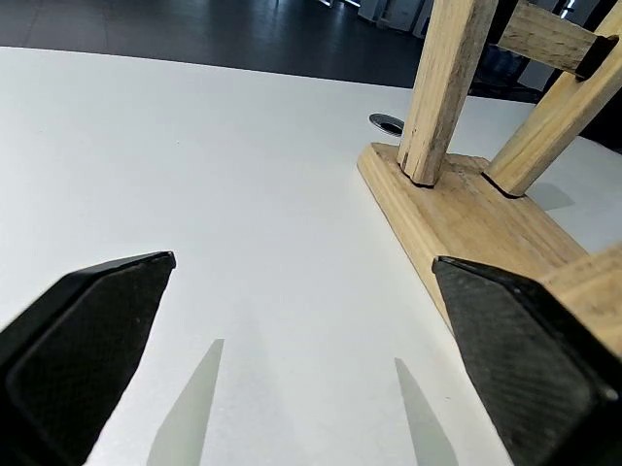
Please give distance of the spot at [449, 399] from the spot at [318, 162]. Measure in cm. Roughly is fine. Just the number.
20
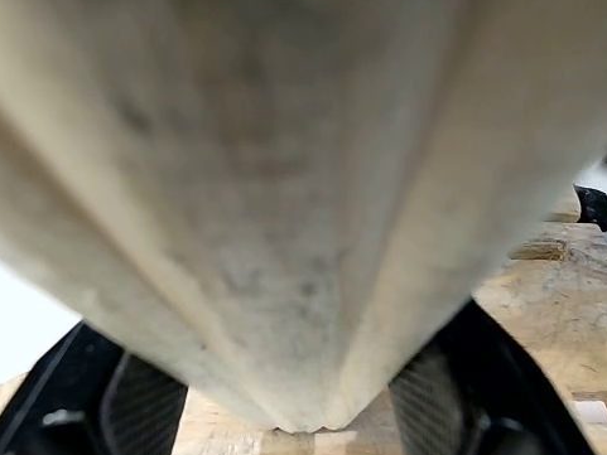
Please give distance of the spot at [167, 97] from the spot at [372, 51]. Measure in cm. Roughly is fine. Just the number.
2
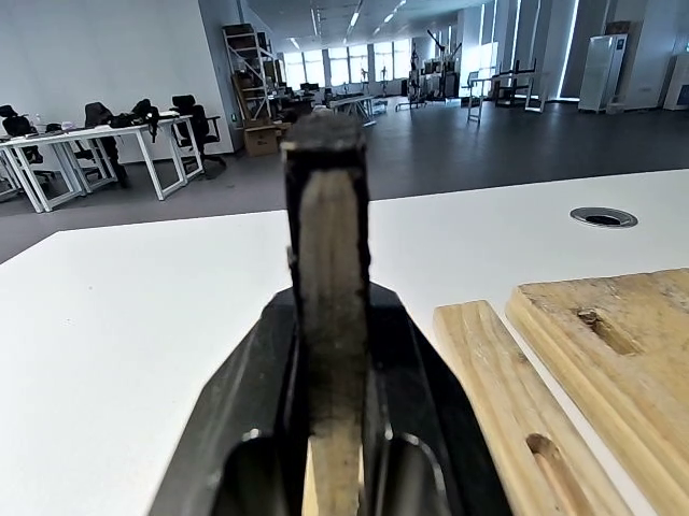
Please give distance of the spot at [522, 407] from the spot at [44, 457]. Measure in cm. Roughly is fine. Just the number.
26
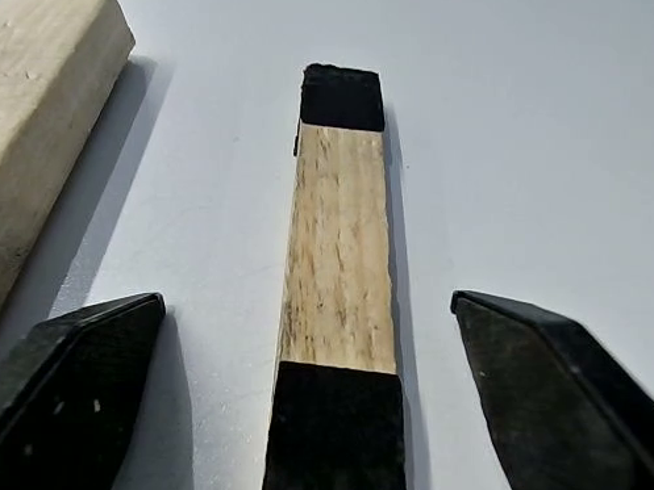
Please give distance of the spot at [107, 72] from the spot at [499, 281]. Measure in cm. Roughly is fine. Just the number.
13
